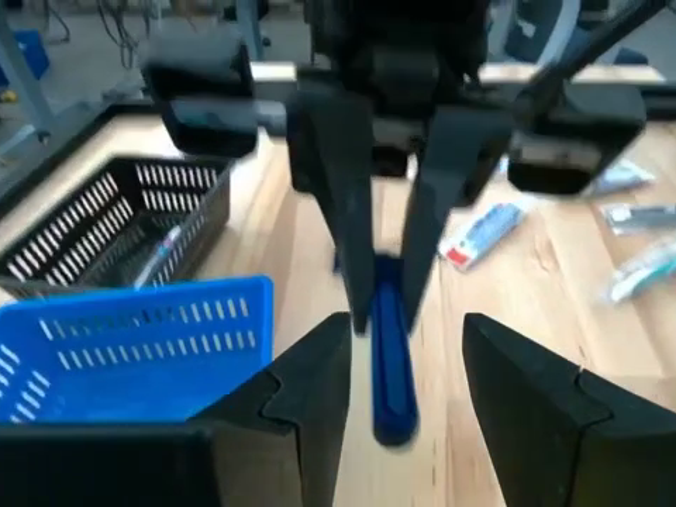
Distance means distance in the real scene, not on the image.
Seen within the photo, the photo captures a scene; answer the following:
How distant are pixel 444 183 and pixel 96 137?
1.652 ft

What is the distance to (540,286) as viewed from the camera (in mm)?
320

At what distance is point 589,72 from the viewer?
61.5cm

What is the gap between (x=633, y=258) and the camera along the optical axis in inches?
13.18

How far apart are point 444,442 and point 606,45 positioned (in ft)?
1.510

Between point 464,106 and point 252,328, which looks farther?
point 252,328

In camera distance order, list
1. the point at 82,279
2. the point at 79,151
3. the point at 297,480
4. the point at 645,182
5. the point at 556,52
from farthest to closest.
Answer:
1. the point at 556,52
2. the point at 79,151
3. the point at 645,182
4. the point at 82,279
5. the point at 297,480

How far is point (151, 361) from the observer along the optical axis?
0.947 feet

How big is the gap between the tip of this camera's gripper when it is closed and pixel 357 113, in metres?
0.087

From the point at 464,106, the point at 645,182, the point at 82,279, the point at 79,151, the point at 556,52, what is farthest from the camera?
the point at 556,52

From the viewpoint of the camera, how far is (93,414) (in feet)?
0.877

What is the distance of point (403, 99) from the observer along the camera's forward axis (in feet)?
0.567

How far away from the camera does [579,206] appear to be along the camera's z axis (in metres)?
0.388

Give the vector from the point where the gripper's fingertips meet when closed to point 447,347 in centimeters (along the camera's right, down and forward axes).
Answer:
(5.2, 4.0, 17.8)

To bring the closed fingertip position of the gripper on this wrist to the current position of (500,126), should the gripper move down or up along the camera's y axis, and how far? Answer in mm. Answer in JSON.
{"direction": "up", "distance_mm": 66}

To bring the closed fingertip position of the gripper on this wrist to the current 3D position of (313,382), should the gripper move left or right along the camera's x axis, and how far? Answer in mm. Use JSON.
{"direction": "left", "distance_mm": 21}

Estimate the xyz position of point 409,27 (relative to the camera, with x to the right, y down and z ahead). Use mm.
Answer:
(27, -85, 171)

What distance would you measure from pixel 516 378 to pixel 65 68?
386.1 cm

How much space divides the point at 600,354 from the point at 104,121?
57.2 cm

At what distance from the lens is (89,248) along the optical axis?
14.30 inches

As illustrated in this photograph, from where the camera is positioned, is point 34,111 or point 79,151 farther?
point 34,111

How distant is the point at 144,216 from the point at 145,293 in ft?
0.556

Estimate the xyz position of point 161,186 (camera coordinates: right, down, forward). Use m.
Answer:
(-0.150, -0.057, 0.399)

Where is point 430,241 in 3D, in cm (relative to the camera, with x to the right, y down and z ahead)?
(3.2, -0.4, 15.5)

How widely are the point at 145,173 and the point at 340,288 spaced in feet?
0.651

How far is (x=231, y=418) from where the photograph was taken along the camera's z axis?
0.061 m
